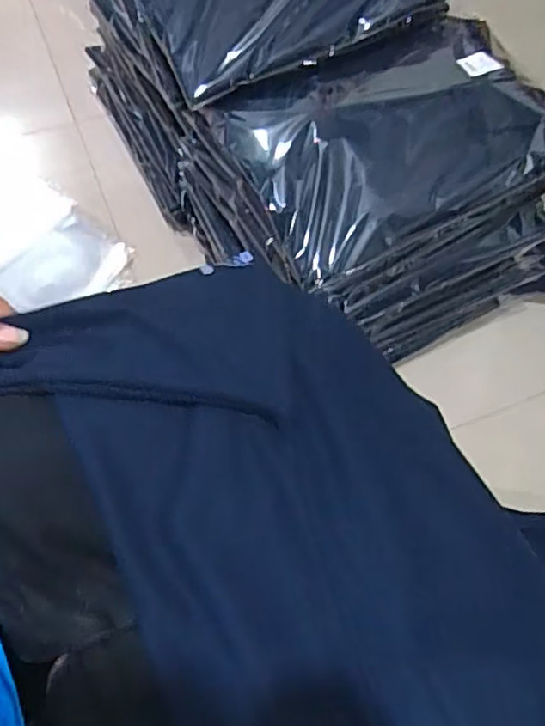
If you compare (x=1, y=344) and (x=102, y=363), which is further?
(x=1, y=344)

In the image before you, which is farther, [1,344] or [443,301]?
[443,301]

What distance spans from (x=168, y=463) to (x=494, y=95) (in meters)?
0.487

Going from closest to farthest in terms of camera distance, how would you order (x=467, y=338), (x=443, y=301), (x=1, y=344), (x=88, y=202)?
(x=1, y=344) < (x=443, y=301) < (x=467, y=338) < (x=88, y=202)

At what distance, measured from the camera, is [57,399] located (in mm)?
399

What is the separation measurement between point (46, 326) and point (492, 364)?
55.4 centimetres

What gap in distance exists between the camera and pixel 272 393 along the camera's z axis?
1.319 ft

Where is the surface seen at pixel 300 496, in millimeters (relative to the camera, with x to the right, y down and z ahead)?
(18, 83, 393)

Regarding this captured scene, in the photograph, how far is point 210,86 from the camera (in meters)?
0.659

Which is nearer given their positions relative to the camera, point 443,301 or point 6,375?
point 6,375

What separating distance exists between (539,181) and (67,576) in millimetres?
557

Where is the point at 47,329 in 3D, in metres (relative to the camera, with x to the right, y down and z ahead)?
(-0.163, -0.024, 0.465)

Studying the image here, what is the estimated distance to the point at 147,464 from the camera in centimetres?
39.5

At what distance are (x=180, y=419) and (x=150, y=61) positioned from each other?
0.494 metres

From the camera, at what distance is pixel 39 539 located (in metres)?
0.378

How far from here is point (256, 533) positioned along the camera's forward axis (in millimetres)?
387

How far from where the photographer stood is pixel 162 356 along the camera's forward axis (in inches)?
16.32

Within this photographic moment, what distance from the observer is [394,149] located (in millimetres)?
621

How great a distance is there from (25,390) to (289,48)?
1.524 ft

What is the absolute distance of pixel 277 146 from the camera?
61.7 centimetres

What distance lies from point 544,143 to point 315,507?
1.434 feet

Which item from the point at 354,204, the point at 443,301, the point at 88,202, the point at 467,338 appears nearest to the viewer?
the point at 354,204

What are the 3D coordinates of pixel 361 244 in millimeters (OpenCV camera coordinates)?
(85, -113, 604)
